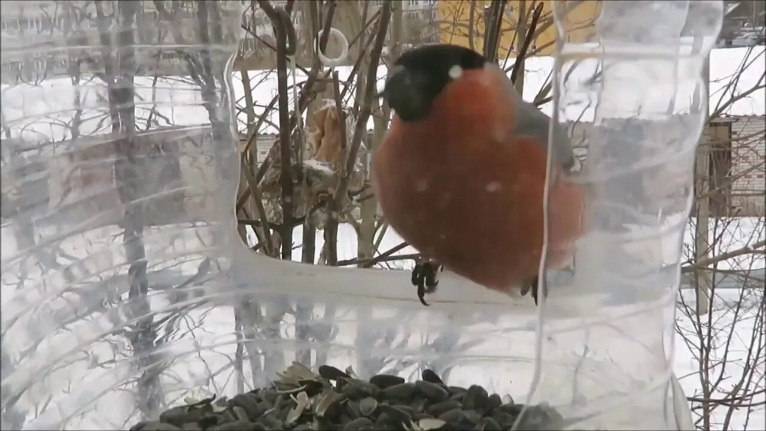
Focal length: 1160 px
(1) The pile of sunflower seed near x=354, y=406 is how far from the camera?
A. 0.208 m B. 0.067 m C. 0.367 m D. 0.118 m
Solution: C. 0.367 m
